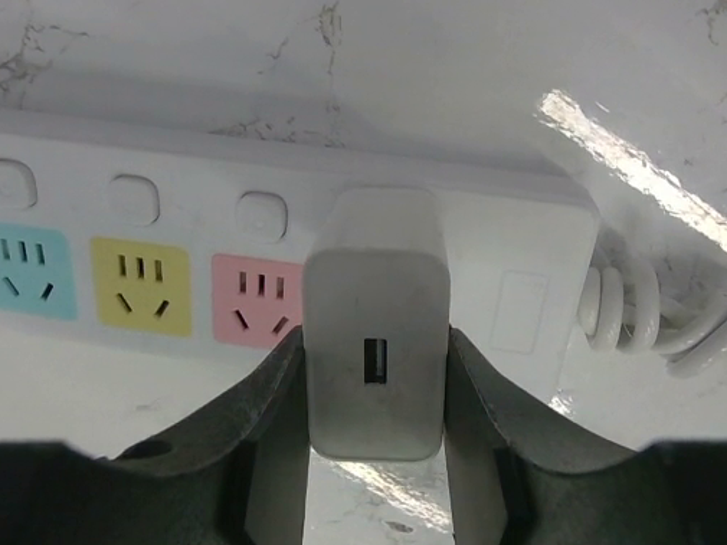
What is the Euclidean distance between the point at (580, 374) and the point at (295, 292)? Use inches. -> 5 in.
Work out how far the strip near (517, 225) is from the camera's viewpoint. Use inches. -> 7 in.
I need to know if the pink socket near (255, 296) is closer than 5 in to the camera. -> No.
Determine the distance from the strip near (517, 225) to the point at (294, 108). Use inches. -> 3 in.
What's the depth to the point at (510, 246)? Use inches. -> 7 in.
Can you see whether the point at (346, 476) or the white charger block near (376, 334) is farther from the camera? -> The point at (346, 476).
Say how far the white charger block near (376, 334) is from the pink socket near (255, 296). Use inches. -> 3 in.
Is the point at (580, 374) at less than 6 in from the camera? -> No.
